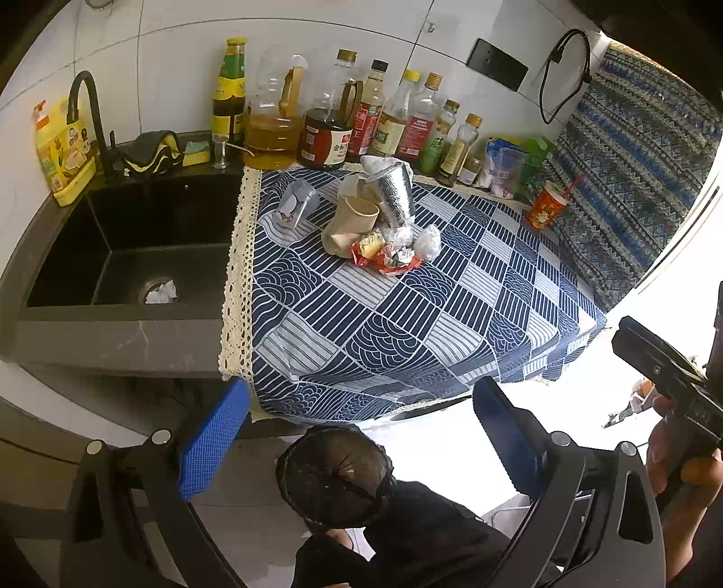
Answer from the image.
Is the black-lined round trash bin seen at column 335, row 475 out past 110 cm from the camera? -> no
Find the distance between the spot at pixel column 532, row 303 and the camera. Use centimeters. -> 47.5 cm
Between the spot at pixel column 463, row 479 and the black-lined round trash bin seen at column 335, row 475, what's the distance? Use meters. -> 0.811 m
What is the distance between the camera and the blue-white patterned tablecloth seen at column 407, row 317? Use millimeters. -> 372 mm
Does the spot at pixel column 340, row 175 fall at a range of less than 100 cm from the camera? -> yes
